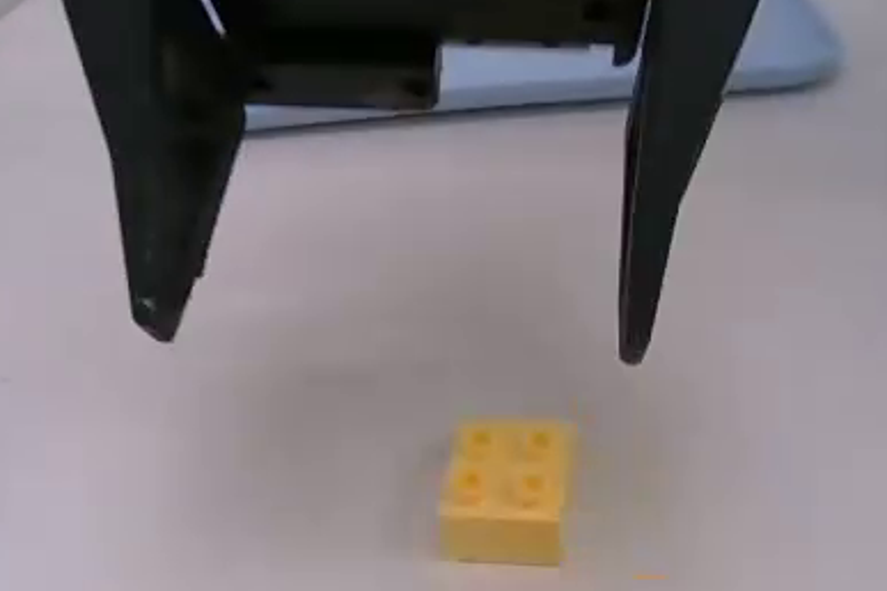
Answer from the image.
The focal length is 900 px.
Operator: More than 8 cm wide: is that true of the loose block?
Robot: No
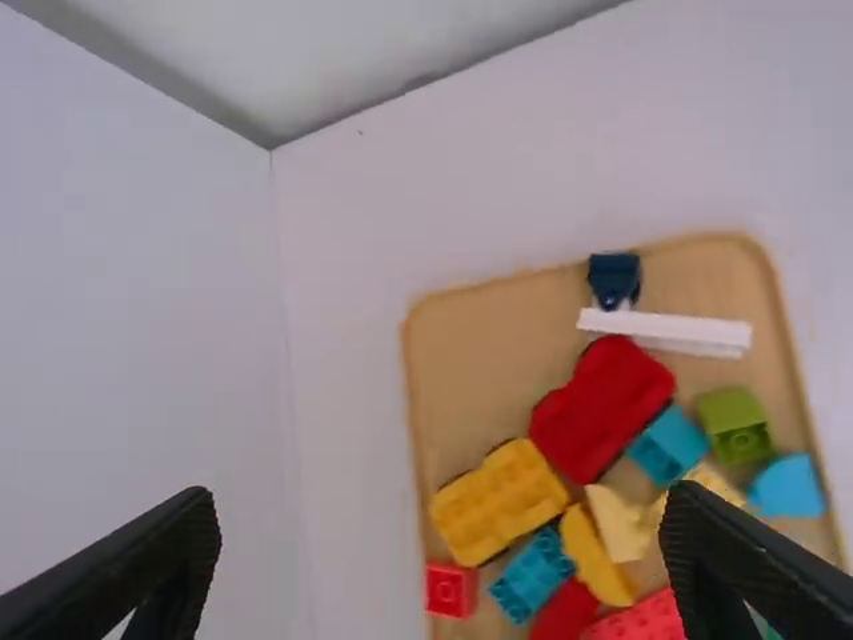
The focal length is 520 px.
Operator: More than 3 cm wide: is that true of one of the lego blocks?
Robot: Yes
